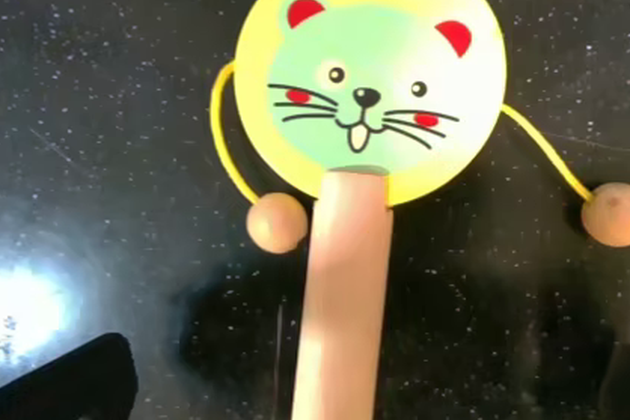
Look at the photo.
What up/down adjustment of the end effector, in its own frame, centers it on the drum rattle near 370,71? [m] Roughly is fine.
0.05 m up
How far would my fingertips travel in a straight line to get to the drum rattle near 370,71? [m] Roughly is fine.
0.05 m
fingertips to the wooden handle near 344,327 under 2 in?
yes
